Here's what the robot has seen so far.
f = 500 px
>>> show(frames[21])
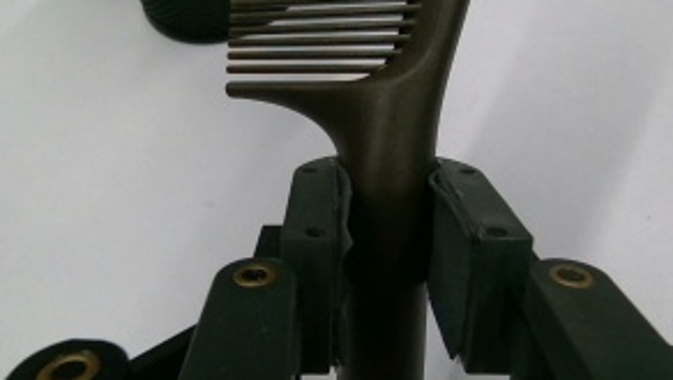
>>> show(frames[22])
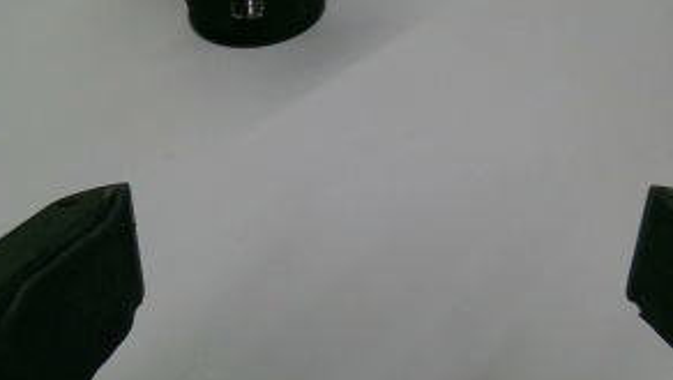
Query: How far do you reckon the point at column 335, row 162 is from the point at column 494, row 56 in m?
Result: 0.111 metres
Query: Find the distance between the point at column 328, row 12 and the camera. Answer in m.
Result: 0.301 metres
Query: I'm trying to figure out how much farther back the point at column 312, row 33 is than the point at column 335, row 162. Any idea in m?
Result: 0.064 metres
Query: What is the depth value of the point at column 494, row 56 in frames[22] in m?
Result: 0.266 metres
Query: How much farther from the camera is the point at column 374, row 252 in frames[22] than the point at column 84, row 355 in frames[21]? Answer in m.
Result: 0.132 metres
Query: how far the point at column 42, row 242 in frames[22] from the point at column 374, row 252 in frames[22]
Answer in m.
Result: 0.136 metres
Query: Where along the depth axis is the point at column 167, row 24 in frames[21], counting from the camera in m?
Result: 0.234 metres
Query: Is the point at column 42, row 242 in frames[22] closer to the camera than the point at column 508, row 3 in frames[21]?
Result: yes
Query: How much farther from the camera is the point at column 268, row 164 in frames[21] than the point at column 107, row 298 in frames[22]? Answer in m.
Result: 0.117 metres
